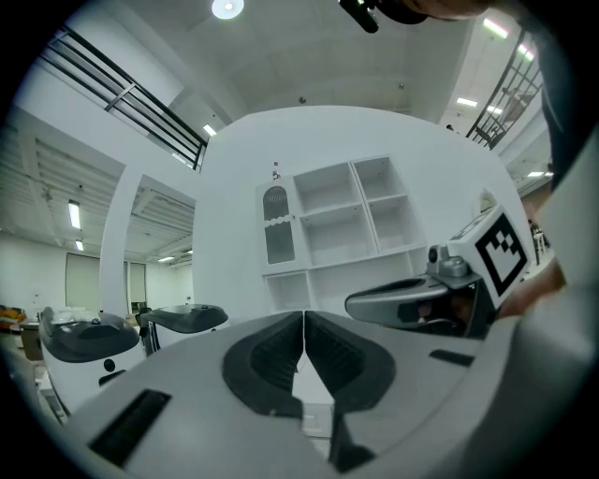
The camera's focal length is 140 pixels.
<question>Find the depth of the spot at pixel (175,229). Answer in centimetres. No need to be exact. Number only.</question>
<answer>269</answer>
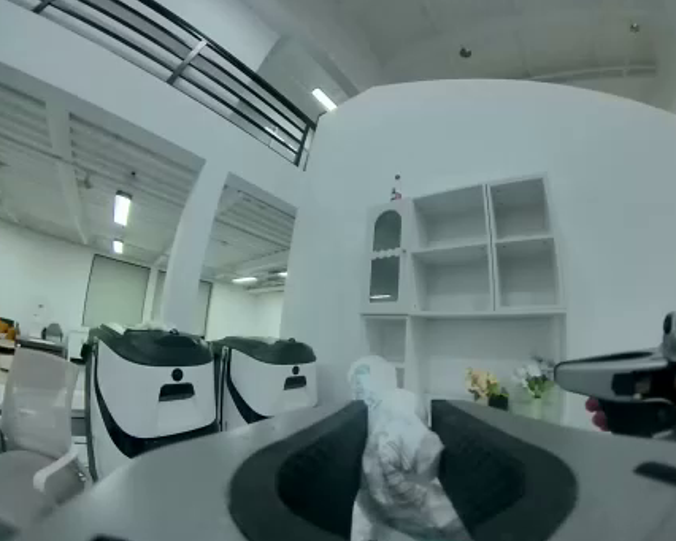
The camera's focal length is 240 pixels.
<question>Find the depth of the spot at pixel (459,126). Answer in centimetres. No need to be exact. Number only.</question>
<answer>138</answer>
